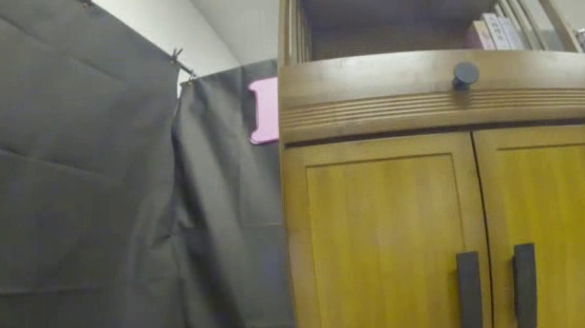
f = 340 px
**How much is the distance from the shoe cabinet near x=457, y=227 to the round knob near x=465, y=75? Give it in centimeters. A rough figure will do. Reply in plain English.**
The direct distance between the shoe cabinet near x=457, y=227 and the round knob near x=465, y=75 works out to 25 centimeters.

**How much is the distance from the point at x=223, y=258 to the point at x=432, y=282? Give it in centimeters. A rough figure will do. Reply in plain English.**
The direct distance between the point at x=223, y=258 and the point at x=432, y=282 works out to 113 centimeters.

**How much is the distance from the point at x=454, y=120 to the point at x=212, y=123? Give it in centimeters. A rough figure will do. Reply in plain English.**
The direct distance between the point at x=454, y=120 and the point at x=212, y=123 works out to 136 centimeters.

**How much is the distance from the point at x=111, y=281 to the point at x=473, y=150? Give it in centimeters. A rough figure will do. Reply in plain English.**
The direct distance between the point at x=111, y=281 and the point at x=473, y=150 works out to 123 centimeters.

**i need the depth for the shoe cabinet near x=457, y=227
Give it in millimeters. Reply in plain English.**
The shoe cabinet near x=457, y=227 has a depth from the camera of 409 millimeters.

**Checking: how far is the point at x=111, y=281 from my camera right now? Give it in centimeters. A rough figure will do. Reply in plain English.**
Seen from the camera, the point at x=111, y=281 lies at a depth of 105 centimeters.

